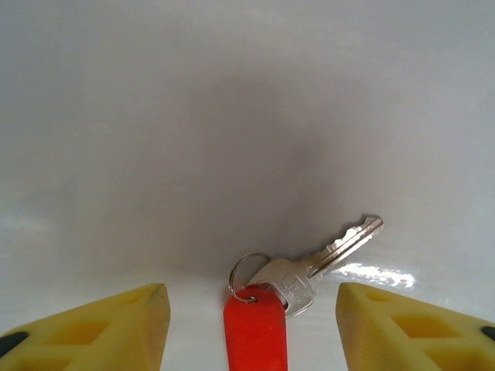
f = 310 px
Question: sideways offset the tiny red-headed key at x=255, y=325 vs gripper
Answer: Right: 0.1 cm.

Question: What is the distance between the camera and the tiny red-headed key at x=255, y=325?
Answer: About 10.3 cm.

